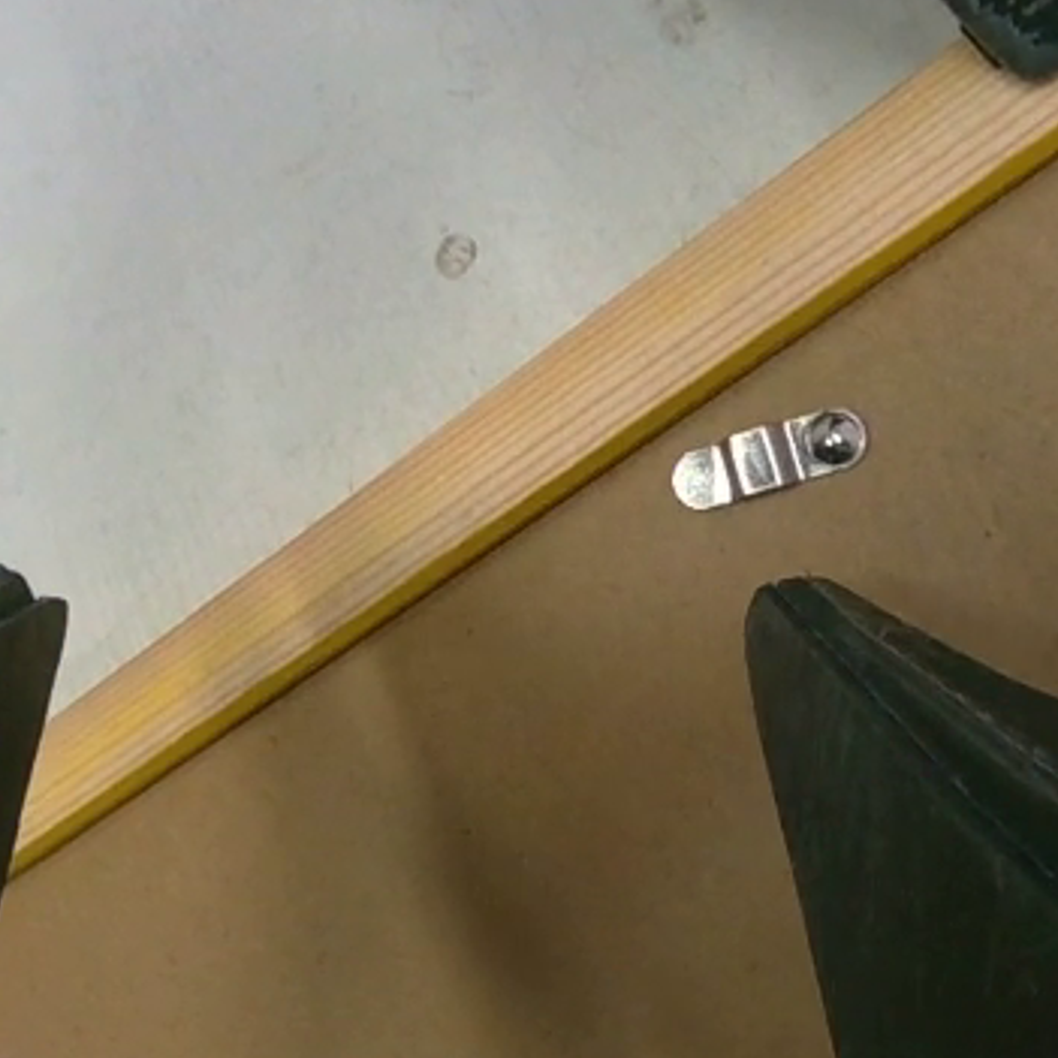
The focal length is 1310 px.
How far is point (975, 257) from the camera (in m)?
0.155
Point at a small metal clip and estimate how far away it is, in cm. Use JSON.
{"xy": [809, 447], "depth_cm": 16.4}
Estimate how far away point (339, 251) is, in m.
0.207
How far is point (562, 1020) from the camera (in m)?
0.173
